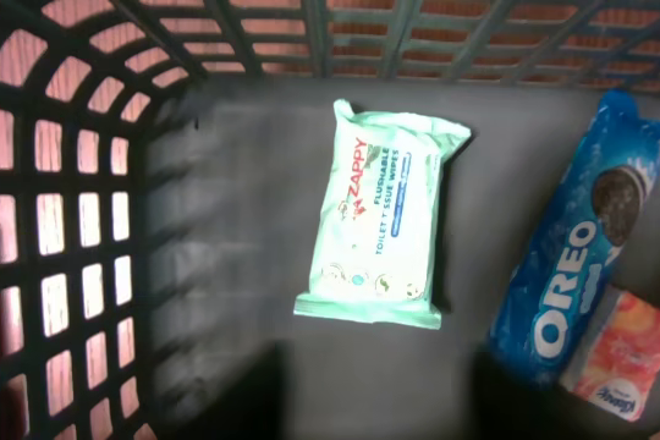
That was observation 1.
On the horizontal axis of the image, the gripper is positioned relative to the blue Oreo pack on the left.
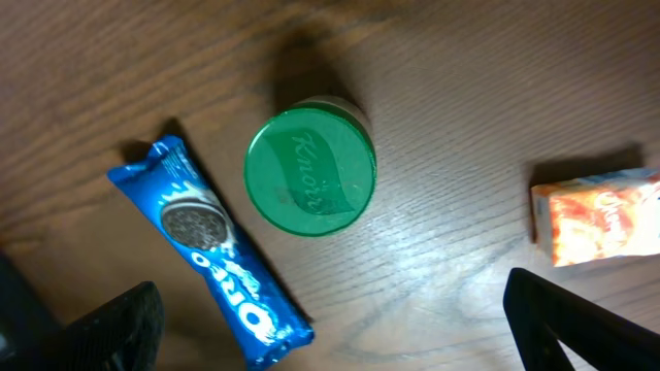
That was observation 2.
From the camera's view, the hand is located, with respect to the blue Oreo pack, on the right.
